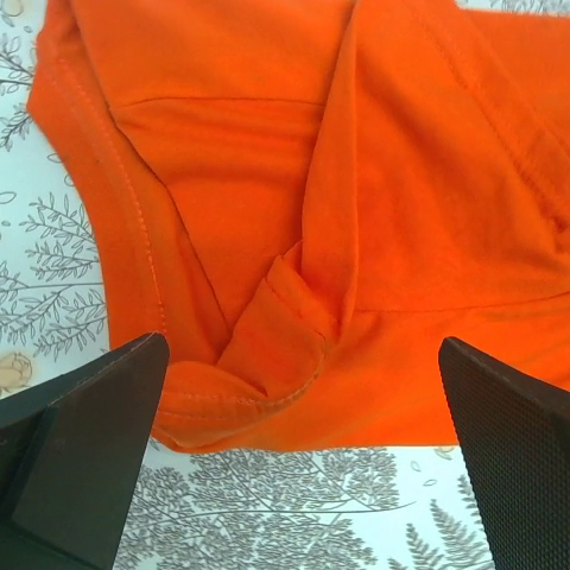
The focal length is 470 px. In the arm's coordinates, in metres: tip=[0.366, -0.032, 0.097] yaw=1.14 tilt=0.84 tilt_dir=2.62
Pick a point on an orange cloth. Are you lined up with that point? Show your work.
Orange cloth: pixel (328, 187)
Where the gripper would land, going straight down: (291, 330)
Error right in the picture ≈ 0.016 m
Error up in the picture ≈ 0.059 m
Picture right, in the arm's axes = (cos(yaw), sin(yaw)) = (cos(1.14), sin(1.14)) = (0.418, 0.909)
Picture up, in the arm's axes = (-sin(yaw), cos(yaw)) = (-0.909, 0.418)
Move = error right × picture right + error up × picture up = 0.016 × (0.418, 0.909) + 0.059 × (-0.909, 0.418) = (-0.047, 0.039) m
Goal = tip + move = (0.366, -0.032) + (-0.047, 0.039) = (0.319, 0.007) m
Length of the move = √((-0.047)² + 0.039²) = 0.061 m
Lined up (within 0.02 m)? 0.061 ≥ 0.02, so no
